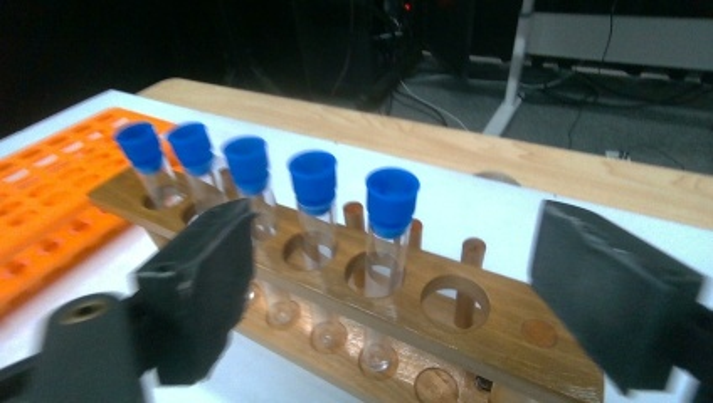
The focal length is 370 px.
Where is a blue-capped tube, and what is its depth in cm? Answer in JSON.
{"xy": [137, 138], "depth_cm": 15.3}
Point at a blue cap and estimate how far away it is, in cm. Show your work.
Pixel: (392, 182)
Opposite edges: (393, 168), (393, 237)
Span in the image = 237 − 168 = 69 px
Actual span ≈ 2.2 cm
Distance = focal length × actual span / span in the image = 370 × 2.2 / 69 = 11.8 cm
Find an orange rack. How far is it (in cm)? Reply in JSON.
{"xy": [56, 227], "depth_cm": 24.8}
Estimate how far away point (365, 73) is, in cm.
157.5
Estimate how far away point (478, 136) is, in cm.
38.8
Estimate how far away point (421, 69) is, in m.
2.051
